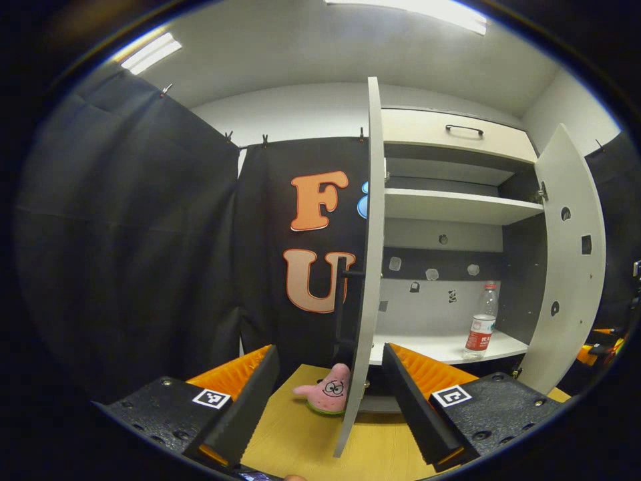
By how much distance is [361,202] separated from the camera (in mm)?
874

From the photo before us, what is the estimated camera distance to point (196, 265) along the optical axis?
0.704 meters

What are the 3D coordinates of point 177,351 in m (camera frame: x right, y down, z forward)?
(-0.501, 0.430, 0.516)

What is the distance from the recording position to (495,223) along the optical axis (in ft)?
1.936

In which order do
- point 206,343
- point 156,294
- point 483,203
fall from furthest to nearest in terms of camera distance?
1. point 206,343
2. point 156,294
3. point 483,203

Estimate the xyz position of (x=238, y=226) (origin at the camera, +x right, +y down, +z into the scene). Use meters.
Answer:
(-0.386, -0.077, 0.945)

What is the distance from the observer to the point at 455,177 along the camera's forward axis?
2.083 feet

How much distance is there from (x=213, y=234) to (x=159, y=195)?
30.8 cm

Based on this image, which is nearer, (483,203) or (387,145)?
(483,203)

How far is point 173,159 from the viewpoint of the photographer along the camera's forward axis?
0.626 meters

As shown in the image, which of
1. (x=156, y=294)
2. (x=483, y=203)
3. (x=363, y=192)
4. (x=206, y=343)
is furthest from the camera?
(x=363, y=192)

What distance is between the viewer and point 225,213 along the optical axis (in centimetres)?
90.5

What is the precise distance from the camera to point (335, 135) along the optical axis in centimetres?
105.6

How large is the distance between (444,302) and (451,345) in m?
0.194

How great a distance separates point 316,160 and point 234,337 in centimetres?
100.1

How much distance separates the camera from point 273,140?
1109mm

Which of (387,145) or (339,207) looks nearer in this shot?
(387,145)

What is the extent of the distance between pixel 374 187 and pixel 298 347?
85.4 cm

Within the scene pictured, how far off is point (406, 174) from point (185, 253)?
0.862 metres

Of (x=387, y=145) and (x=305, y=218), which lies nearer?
(x=387, y=145)

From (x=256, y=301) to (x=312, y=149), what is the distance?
0.890 metres

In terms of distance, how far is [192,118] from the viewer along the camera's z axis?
0.695 m

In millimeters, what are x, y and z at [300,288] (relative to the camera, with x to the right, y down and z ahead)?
(-82, 226, 857)
